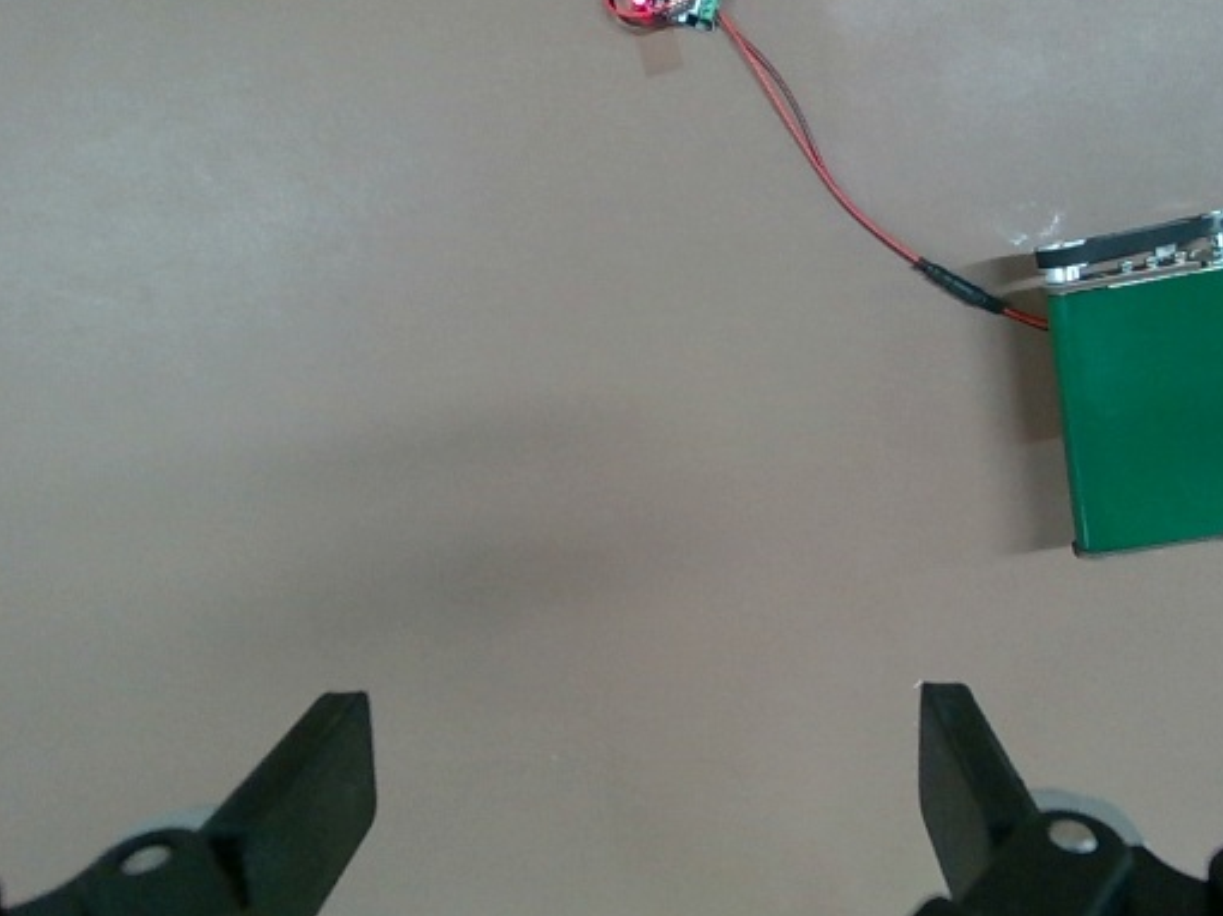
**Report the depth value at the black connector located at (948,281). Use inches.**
22

